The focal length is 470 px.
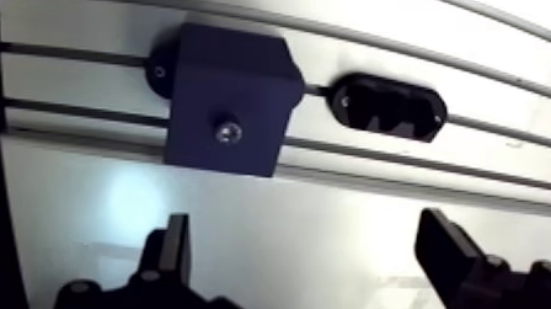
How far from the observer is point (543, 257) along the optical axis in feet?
1.672

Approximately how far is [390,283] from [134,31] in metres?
0.370

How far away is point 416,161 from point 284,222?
134mm

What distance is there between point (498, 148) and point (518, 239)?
0.135m

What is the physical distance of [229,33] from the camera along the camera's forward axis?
1.045ft

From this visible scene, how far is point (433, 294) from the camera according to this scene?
51.7cm

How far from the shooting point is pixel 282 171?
40.3 cm

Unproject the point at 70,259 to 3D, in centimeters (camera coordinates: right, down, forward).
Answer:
(-20.3, 10.5, 43.2)

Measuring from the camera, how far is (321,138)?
0.391 meters

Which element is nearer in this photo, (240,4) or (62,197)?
(240,4)

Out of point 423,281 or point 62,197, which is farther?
point 423,281

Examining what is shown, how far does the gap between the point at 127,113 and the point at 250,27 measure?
12.2 cm

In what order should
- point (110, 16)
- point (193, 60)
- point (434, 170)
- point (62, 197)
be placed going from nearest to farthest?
point (193, 60) < point (110, 16) < point (62, 197) < point (434, 170)

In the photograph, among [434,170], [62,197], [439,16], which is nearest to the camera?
[439,16]

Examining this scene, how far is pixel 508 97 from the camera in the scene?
384mm

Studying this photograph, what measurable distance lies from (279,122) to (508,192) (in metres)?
0.296

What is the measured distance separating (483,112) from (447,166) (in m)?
0.066

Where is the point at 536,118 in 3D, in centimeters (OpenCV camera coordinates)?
(25.1, -3.5, 40.1)

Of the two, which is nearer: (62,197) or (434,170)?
(62,197)

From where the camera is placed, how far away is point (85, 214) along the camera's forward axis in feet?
1.311

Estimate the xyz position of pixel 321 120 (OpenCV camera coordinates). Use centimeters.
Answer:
(3.7, -2.8, 38.1)

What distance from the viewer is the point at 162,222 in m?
0.415

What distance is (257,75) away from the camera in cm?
27.9
